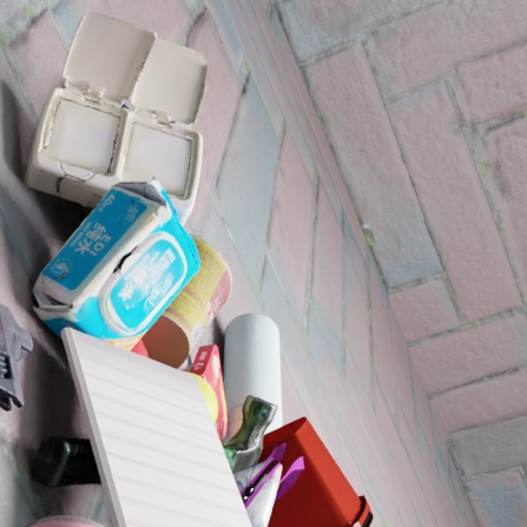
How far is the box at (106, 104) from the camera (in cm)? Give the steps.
Edge pixels: (144, 29), (84, 207)
Real span: about 15.7 cm
Span in the image = sqrt((144 - 84)^2 + (207 - 29)^2) = 188 px
Focal length: about 1080 px
Depth = focal length * real span / span in the image = 1080 * 15.7 / 188 = 90.2 cm
